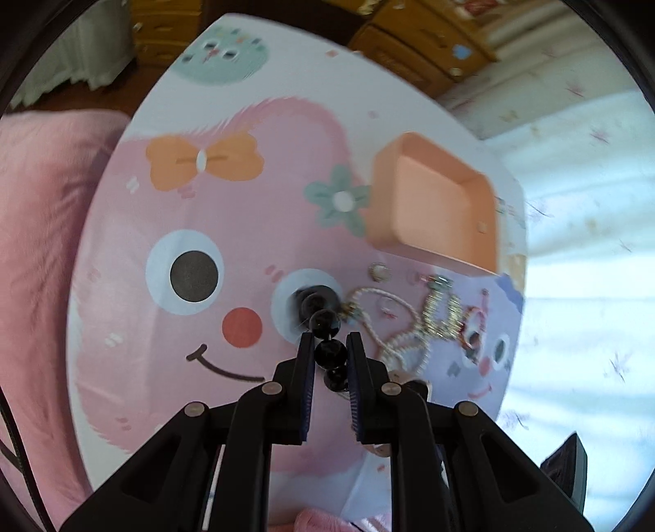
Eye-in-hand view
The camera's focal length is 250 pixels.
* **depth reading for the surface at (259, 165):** 205 mm
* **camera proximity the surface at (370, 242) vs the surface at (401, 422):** the surface at (401, 422)
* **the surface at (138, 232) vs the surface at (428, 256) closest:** the surface at (138, 232)
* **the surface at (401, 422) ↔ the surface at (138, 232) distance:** 218 mm
